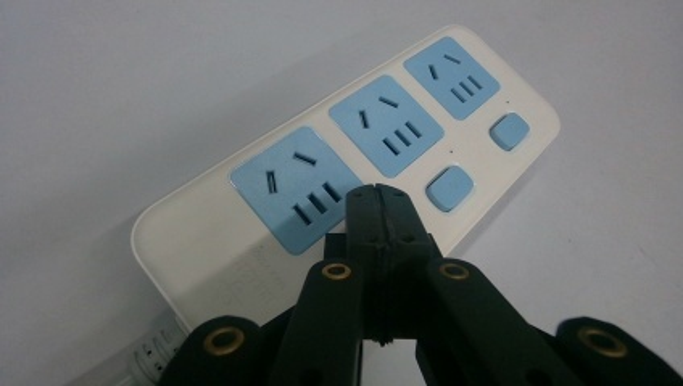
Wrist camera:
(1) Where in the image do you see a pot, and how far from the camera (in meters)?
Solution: no pot in view
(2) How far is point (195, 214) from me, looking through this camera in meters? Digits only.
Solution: 0.103
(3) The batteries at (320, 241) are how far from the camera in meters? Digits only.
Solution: not in frame
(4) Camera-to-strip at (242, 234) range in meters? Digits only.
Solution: 0.104
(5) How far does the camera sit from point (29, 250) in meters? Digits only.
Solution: 0.116
